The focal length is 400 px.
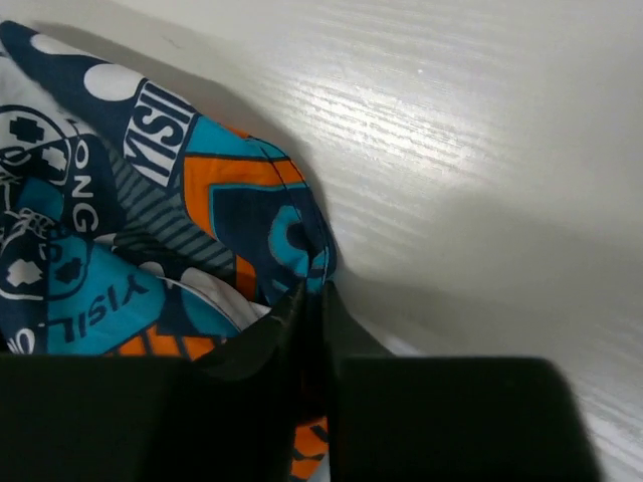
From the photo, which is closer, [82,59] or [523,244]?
[523,244]

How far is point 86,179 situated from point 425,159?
0.137 m

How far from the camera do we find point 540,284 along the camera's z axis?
4.66 inches

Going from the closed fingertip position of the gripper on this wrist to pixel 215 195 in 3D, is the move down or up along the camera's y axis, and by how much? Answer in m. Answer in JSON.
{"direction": "up", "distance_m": 0.034}

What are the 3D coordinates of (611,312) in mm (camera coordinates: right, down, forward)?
(80, 22, 111)

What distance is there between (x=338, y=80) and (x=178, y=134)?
6.0 centimetres

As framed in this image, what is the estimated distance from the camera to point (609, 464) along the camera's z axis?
0.396 feet

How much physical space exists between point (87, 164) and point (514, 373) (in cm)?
17.9

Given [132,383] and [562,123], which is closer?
[132,383]

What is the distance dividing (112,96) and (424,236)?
0.125 metres

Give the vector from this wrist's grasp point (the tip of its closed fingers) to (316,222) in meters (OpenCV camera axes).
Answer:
(0.002, -0.024, -0.014)

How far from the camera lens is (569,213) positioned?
111 mm

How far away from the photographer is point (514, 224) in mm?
118

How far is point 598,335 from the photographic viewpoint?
0.114m

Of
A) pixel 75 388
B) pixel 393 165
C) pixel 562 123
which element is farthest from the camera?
pixel 393 165

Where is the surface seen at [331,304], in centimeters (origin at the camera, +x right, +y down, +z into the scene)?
(0.1, 2.0, 11.6)

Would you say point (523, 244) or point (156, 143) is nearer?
point (523, 244)

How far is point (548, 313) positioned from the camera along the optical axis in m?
0.119

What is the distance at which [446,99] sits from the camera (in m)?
0.119

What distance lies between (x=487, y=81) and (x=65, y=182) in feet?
0.550

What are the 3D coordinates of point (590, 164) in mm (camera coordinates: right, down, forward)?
(71, -20, 106)

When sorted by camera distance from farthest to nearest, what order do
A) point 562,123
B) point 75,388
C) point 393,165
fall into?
point 393,165 → point 562,123 → point 75,388

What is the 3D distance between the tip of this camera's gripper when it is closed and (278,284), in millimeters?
16

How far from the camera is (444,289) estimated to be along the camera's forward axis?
0.133 m

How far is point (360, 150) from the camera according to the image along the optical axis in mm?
135

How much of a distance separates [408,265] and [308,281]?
0.034 metres

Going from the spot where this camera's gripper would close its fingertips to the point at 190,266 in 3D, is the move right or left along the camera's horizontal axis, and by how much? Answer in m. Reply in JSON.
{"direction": "left", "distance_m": 0.048}
